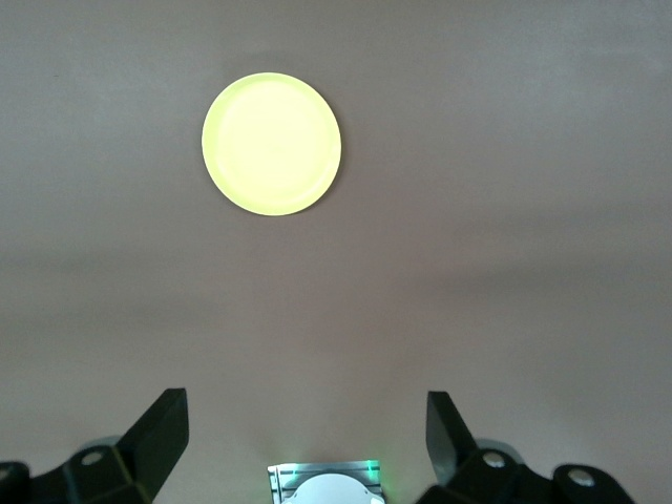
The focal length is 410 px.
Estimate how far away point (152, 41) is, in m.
0.523
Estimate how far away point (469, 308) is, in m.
0.625
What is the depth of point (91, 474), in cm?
9.7
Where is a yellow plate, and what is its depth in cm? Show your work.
Pixel: (271, 137)
Opposite edges: (271, 72), (271, 214)
Apparent size = 214 - 72 = 142 px
True size ~ 18.8 cm
Depth = focal length * true size / apparent size = 410 * 18.8 / 142 = 54.3 cm
